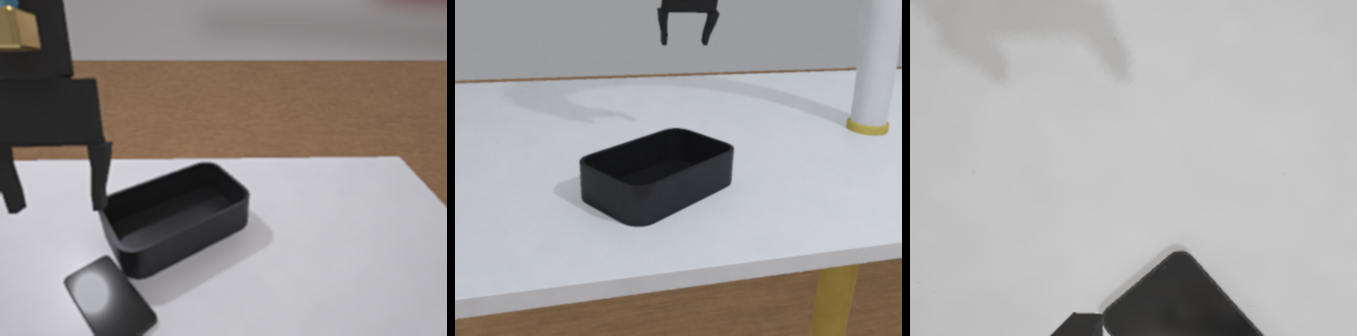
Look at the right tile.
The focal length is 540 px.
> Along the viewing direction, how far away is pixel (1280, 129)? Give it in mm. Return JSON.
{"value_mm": 353}
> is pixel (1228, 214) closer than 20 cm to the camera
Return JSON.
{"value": false}
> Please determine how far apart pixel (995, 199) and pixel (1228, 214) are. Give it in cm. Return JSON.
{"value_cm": 15.9}
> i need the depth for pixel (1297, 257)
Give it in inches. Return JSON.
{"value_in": 13.1}
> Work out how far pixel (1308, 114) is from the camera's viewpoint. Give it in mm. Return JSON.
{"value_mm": 353}
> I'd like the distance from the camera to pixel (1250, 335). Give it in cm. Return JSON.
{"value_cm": 31.6}
